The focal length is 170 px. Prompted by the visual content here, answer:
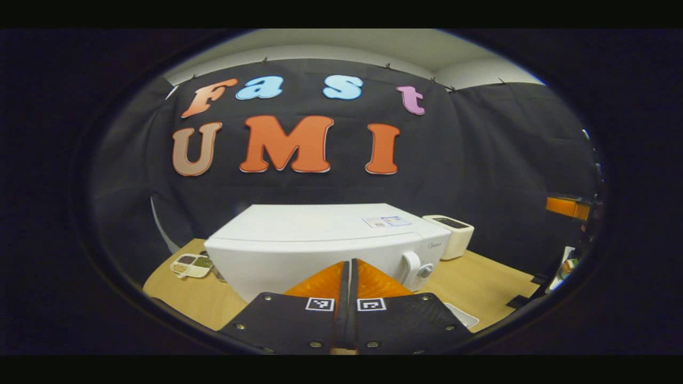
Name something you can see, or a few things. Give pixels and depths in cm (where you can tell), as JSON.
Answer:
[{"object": "white tray", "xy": [460, 314]}, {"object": "table", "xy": [480, 282]}, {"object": "white microwave", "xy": [320, 240], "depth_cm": 25.4}]

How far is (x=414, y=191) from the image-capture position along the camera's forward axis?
0.877 m

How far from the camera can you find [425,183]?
2.908 ft

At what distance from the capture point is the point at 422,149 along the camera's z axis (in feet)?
2.775

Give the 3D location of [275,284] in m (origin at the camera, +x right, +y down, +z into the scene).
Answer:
(-0.107, 0.163, 0.225)

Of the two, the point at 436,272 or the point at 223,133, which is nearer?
the point at 436,272

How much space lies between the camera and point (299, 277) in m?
0.229

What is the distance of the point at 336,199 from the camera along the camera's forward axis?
77.0 centimetres

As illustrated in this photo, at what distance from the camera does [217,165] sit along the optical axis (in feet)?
1.988

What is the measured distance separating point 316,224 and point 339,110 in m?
0.634

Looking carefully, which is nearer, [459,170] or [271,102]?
[271,102]

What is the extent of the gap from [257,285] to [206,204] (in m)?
0.665

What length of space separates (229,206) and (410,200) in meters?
0.924

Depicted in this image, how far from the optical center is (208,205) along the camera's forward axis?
63.7 cm

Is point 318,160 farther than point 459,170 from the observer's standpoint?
No

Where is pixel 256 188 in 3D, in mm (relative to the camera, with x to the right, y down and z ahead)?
(-370, -33, 677)

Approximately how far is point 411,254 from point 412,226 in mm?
78

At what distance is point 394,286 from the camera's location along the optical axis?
3.98 inches
